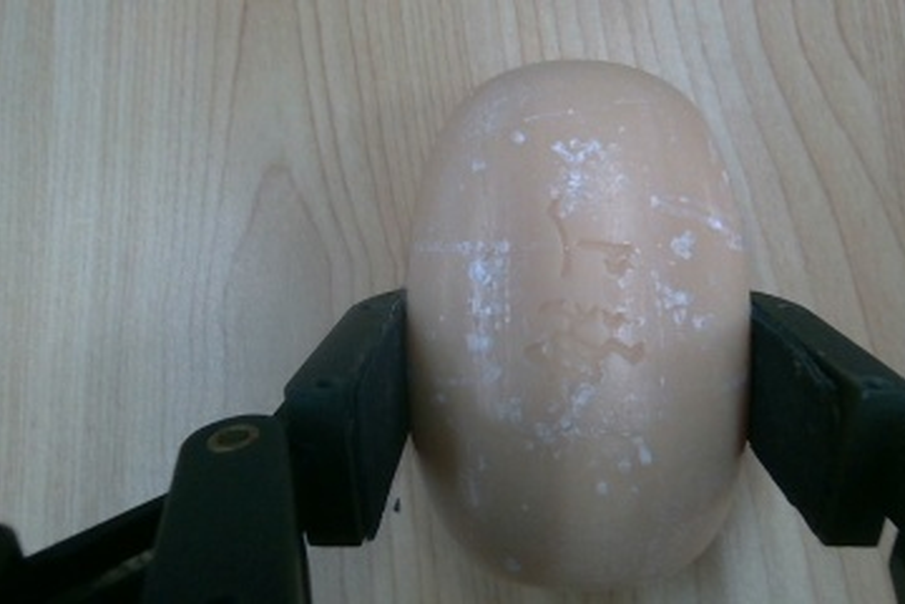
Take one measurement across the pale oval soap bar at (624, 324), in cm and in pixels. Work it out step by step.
Real span ≈ 5.0 cm
Edge pixels: (411, 324), (747, 324)
Span in the image = 747 - 411 = 336 px
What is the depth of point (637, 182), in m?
0.076
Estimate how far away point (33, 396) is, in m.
0.106
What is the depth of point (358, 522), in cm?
6.9
